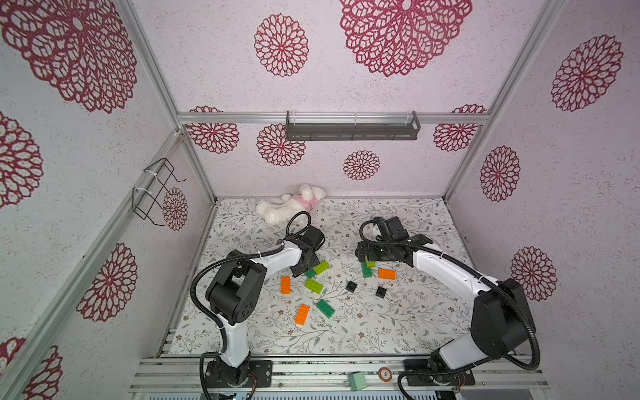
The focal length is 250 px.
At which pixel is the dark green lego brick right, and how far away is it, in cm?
(367, 271), 96.7 cm
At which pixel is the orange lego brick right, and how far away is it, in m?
(384, 274), 0.959 m
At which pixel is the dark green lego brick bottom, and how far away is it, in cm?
(325, 308), 87.1 cm
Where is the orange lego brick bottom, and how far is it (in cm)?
(301, 317), 85.1 cm
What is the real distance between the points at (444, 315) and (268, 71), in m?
1.033
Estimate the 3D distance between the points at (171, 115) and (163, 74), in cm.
13.3
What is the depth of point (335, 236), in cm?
108.8
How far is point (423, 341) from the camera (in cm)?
82.1
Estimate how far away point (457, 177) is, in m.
1.165
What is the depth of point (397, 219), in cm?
69.4
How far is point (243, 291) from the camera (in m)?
0.503
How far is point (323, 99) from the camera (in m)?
0.905
